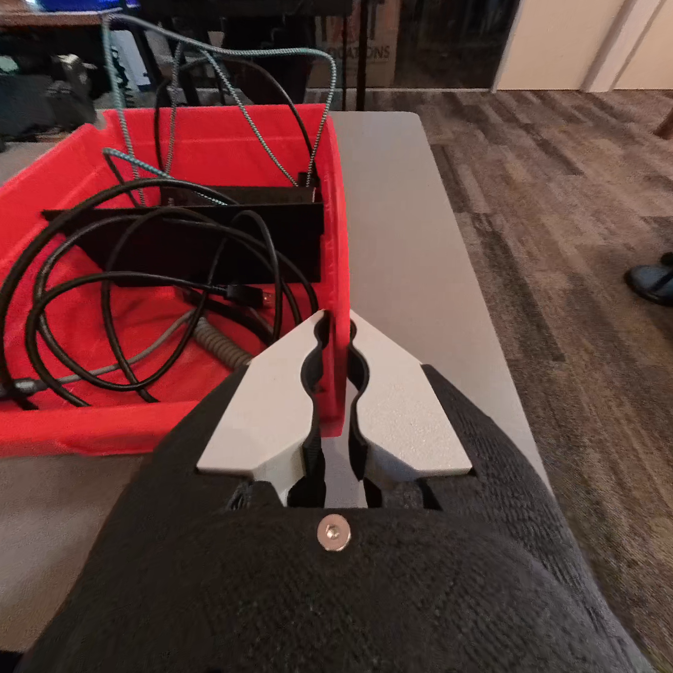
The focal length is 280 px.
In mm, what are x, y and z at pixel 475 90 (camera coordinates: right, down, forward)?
(1524, -2686, 3088)

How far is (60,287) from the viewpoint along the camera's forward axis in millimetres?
161

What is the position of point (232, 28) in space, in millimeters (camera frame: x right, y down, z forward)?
(-525, -1559, 1431)

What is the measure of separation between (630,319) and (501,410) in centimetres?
145.0

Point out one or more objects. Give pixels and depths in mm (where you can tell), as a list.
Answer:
- teal braided cable [233,91]
- shoe [652,280]: 1238 mm
- black USB plug [247,294]: 218 mm
- grey coiled cable [218,342]
- pale table [408,255]: 295 mm
- black divider [204,247]: 214 mm

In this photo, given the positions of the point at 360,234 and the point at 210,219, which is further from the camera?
the point at 360,234

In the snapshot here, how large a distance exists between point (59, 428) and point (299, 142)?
30.0cm

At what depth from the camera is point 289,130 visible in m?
0.280

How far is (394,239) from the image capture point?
0.312 m

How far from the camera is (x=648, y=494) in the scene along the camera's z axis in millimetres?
780

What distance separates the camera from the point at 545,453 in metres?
0.848

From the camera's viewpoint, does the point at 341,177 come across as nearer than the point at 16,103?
Yes

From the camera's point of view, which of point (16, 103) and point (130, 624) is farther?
point (16, 103)

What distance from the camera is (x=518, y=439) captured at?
181mm

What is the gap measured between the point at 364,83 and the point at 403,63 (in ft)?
6.748

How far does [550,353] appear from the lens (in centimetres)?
105.9

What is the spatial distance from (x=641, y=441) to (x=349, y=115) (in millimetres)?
1219

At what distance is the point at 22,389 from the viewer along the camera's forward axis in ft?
0.492
